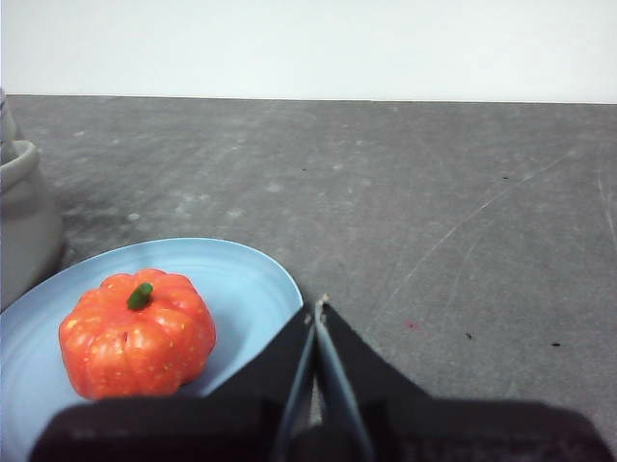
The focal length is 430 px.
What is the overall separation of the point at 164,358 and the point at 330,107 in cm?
57.8

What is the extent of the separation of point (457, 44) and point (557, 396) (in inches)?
22.83

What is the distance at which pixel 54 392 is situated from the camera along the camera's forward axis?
0.260m

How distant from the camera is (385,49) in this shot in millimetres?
701

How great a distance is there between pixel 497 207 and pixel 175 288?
0.311m

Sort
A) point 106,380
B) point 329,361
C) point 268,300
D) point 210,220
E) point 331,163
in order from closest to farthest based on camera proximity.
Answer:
point 329,361, point 106,380, point 268,300, point 210,220, point 331,163

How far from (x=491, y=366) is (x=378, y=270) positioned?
112 millimetres

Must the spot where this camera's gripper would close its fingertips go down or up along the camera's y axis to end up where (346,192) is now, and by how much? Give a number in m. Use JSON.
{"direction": "up", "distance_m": 0.065}

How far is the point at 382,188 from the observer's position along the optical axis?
18.45 inches

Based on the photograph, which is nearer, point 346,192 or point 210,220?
point 210,220

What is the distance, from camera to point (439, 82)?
2.332ft

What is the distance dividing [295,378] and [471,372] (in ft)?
0.685

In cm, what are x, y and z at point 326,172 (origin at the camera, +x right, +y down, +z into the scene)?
(1.2, -6.7, 50.7)

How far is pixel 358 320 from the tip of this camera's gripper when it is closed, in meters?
0.176

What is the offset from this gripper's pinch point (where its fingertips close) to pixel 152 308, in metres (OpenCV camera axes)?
(-0.089, 0.017, 0.104)

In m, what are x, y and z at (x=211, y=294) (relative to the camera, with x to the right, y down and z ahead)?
(-0.079, 0.049, 0.328)

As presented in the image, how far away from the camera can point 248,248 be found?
0.338 meters

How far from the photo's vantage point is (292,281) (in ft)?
0.995

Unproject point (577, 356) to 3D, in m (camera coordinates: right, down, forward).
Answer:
(0.160, 0.078, 0.268)

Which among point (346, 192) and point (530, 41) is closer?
point (346, 192)

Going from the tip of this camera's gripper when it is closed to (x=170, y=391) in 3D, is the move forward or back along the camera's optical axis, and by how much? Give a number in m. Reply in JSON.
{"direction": "forward", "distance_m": 0.100}

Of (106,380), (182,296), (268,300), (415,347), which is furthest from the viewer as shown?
(268,300)

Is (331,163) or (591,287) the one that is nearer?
(591,287)

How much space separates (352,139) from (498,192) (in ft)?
0.722

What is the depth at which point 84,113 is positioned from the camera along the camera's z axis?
29.46 inches

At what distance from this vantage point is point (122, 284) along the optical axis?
0.837 feet

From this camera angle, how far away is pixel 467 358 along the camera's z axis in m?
0.271
